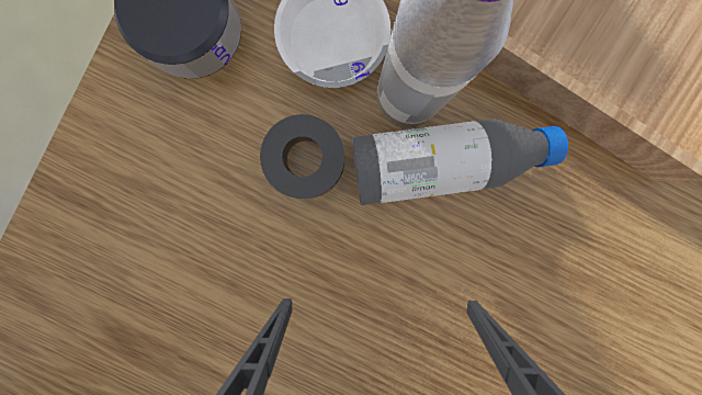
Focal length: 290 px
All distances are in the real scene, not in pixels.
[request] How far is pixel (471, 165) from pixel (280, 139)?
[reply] 14.4 centimetres
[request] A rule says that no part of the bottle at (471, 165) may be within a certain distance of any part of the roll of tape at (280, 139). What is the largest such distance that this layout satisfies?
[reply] 0.7 centimetres
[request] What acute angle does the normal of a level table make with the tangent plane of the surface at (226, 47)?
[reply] 0°
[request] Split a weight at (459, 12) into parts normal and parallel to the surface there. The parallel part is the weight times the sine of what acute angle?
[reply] 65°
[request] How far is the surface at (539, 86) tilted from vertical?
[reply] 0°
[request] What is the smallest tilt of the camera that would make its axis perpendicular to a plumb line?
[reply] 89°
